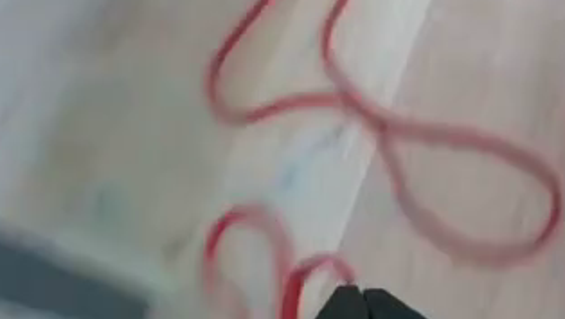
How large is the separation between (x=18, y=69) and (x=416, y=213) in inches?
6.53

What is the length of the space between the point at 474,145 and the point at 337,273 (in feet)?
0.180

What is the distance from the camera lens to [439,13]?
0.626 feet

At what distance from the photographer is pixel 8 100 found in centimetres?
23.1

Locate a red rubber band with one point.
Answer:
[380, 123]

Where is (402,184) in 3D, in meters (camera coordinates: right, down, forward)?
(0.036, 0.008, 0.171)

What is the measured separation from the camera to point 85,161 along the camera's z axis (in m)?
0.208

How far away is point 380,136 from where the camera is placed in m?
0.179

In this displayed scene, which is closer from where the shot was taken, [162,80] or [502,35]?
[502,35]

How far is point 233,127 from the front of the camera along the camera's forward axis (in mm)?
196

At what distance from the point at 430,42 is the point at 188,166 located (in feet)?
0.290

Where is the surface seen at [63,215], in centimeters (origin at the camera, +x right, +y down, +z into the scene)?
(-7.5, 1.9, 20.2)

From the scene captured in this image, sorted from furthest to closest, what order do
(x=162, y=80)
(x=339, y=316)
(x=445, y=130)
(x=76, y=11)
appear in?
(x=76, y=11) → (x=162, y=80) → (x=445, y=130) → (x=339, y=316)

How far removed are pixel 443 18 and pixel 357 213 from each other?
0.070 metres

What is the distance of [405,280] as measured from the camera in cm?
16.0

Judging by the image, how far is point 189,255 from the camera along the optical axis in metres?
0.182

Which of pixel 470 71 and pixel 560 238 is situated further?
pixel 470 71

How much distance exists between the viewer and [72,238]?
0.647 feet
